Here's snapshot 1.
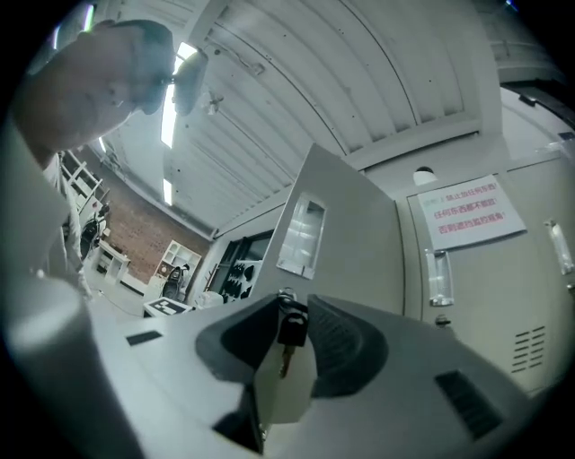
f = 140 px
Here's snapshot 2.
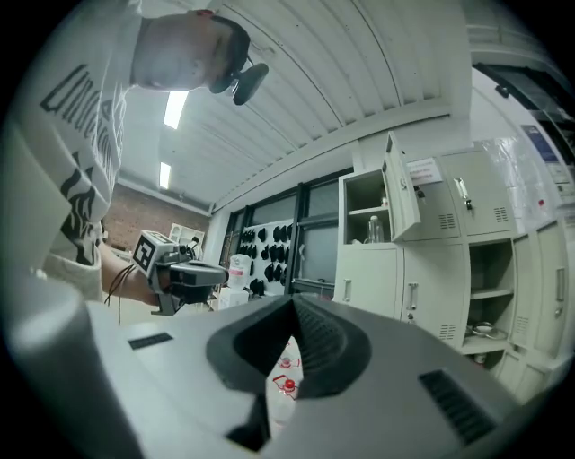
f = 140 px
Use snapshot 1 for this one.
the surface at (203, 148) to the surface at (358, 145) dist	6.4 ft
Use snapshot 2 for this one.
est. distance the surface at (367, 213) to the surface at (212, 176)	10.2 ft
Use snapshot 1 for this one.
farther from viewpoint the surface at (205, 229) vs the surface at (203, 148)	the surface at (205, 229)
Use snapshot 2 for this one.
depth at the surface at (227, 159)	6.9 ft
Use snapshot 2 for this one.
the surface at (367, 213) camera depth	2.3 ft
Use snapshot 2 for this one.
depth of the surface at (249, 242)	9.2 ft
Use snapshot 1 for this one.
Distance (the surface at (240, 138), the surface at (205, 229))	12.0 ft
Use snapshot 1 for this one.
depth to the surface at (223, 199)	8.2 ft
